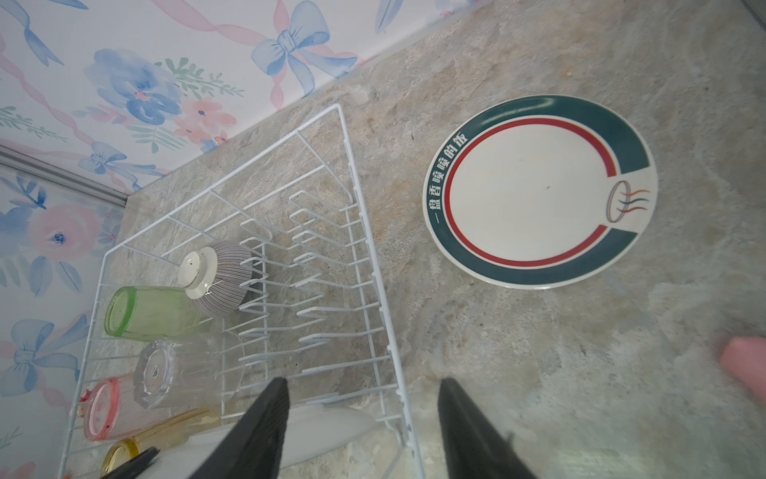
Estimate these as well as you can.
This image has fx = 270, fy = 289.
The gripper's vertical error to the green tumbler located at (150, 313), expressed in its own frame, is 0.164 meters down.
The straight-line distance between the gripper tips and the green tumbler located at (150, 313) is 0.401 meters.
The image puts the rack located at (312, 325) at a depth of 0.351 meters.
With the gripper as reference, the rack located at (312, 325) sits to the left.
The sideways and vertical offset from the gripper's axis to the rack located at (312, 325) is 0.062 meters left and 0.164 meters down.
